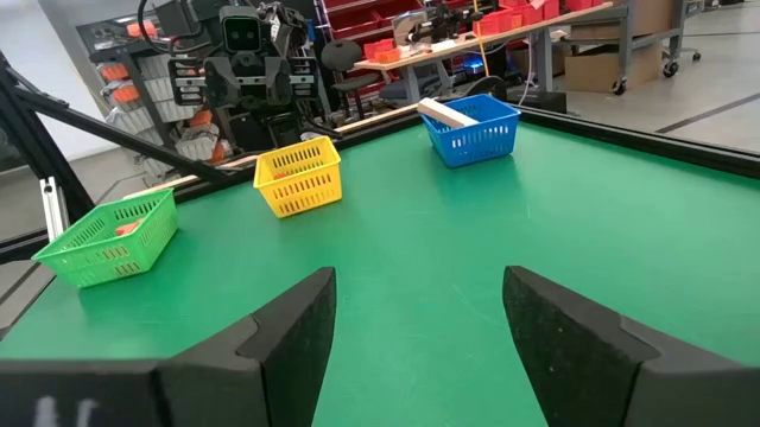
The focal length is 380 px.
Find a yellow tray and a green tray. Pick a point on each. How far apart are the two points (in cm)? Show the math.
Yellow tray: pixel (297, 178), depth ≈ 47.3 cm
Green tray: pixel (93, 256), depth ≈ 42.0 cm
Offset in the image plane ≈ 23.4 cm
Depth offset = 47.3 - 42.0 = 5.3 cm
Total distance = √(offset in the image plane² + depth offset²) = √(23.4² + 5.3²) = 24.0 cm
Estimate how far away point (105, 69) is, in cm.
217.3
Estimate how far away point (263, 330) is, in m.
0.067
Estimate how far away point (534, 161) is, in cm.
48.5
